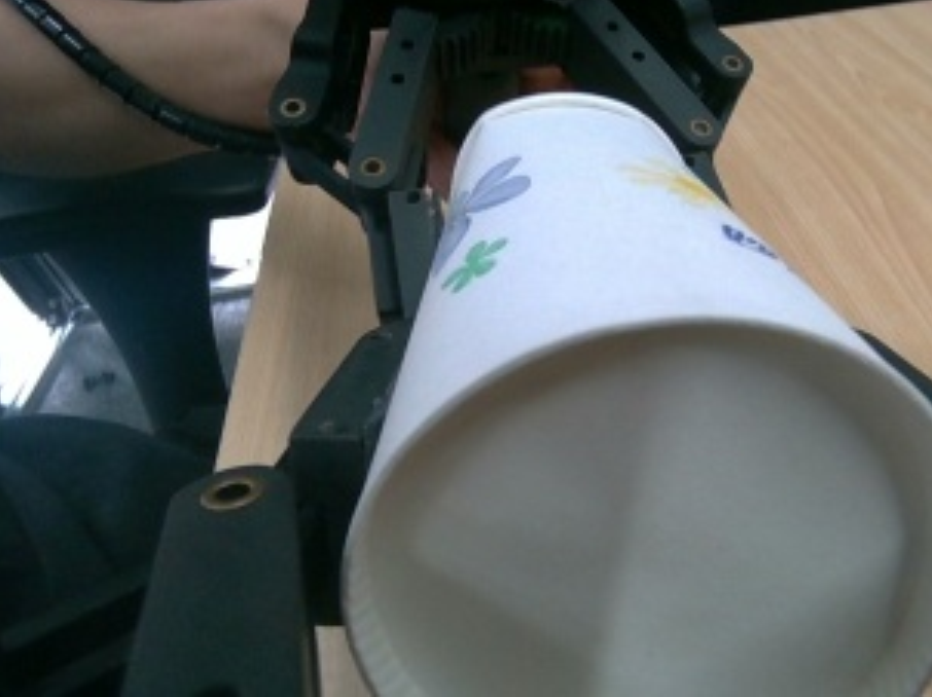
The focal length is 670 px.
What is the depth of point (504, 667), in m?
0.07
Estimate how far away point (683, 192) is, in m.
0.09
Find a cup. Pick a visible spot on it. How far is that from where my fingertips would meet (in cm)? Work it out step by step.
Where the fingertips would meet: at (604, 365), depth ≈ 11.2 cm
Cup: at (668, 519), depth ≈ 6.9 cm
Ahead = object depth - fingertip depth = 6.9 - 11.2 = -4.3 cm
Right of the fingertips ≈ 0.3 cm
Down from the fingertips ≈ 1.3 cm
Total distance = sqrt(ahead^2 + right^2 + down^2) = sqrt((-4.3)^2 + 0.3^2 + 1.3^2) = 4.5 cm
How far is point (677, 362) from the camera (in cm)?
6.4
